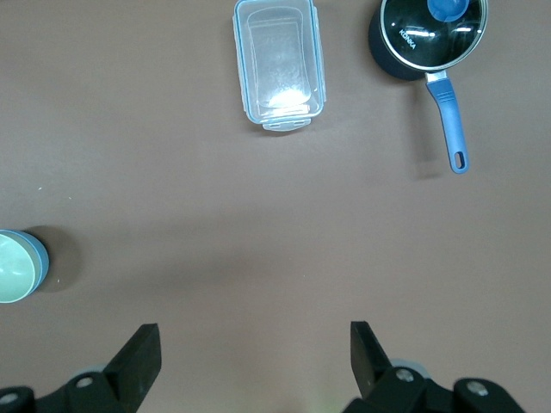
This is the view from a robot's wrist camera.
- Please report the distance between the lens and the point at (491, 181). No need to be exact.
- 636 mm.
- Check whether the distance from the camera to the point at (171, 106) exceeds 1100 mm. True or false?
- False.
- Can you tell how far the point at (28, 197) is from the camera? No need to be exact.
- 640 mm.
